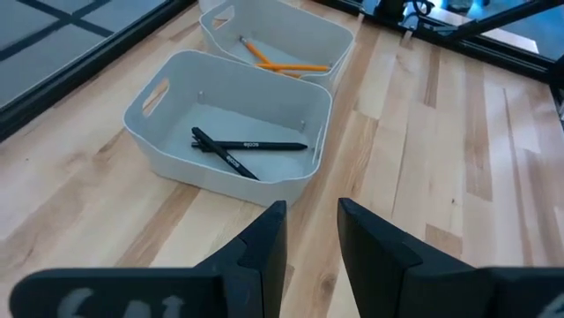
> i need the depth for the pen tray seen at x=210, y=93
~15.0in.
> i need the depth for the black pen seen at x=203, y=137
~13.5in.
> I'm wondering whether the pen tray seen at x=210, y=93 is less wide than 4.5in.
Nope.
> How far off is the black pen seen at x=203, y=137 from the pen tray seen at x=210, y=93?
~2.9in.
